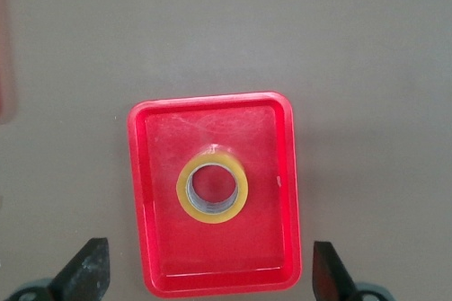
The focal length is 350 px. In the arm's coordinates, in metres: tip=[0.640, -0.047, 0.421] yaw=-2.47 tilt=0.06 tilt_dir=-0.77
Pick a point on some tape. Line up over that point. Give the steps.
Tape: at (208, 211)
Where the gripper would land: (230, 144)
Gap right in the image ≈ -0.037 m
Gap up in the image ≈ -0.104 m
Image right, in the arm's axes = (cos(yaw), sin(yaw)) = (cos(-2.47), sin(-2.47)) = (-0.783, -0.622)
Image up, in the arm's axes = (-sin(yaw), cos(yaw)) = (0.622, -0.783)
Move = gap right × image right + gap up × image up = -0.037 × (-0.783, -0.622) + (-0.104) × (0.622, -0.783) = (-0.036, 0.104) m
Goal = tip + move = (0.640, -0.047) + (-0.036, 0.104) = (0.604, 0.057) m
Length of the move = √((-0.036)² + 0.104²) = 0.110 m
Lined up to begin with (within 0.02 m)? 0.110 ≥ 0.02, so no
